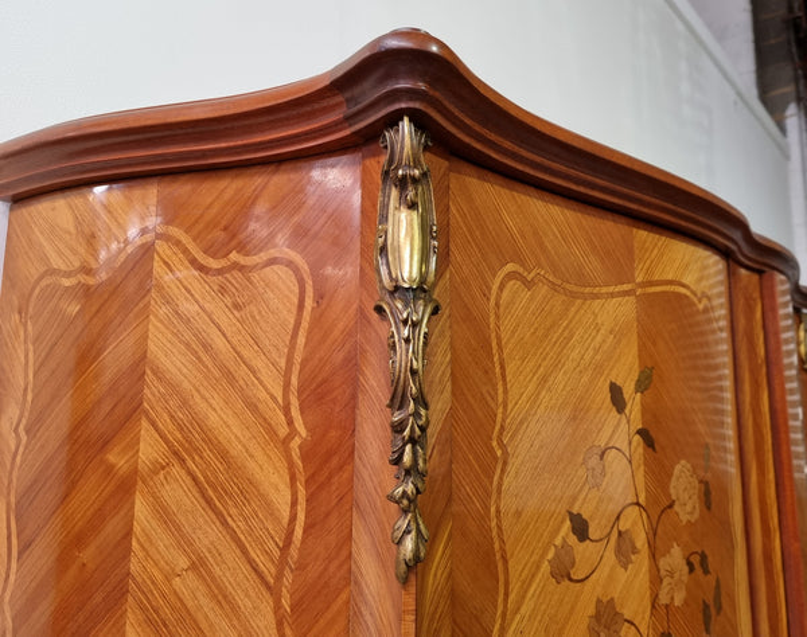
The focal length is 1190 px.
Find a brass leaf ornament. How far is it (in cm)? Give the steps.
Pixel: (408, 323)
Opposite edges: (404, 117), (404, 581)
Size in pixels = 581 - 117 = 464 px
Real size: about 33.0 cm
Depth = focal length * real size / size in pixels = 1190 * 33.0 / 464 = 84.6 cm
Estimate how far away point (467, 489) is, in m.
0.879
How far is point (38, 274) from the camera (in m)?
1.016
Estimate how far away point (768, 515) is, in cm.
123.5
